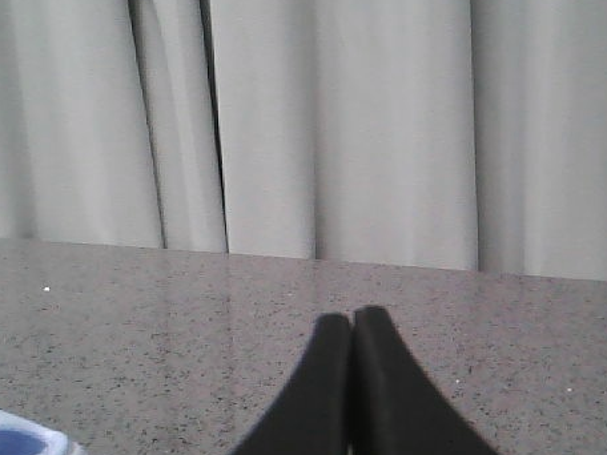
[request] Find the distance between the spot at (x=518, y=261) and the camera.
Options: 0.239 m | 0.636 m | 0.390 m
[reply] 0.636 m
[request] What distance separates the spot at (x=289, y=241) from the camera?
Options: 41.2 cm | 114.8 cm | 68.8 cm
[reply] 68.8 cm
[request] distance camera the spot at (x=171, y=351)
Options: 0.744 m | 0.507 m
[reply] 0.507 m
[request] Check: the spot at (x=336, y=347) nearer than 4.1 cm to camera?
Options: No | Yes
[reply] No
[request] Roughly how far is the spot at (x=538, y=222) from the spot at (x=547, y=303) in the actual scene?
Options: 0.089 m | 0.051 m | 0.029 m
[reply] 0.089 m
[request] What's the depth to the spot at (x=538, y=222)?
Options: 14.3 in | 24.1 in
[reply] 24.1 in
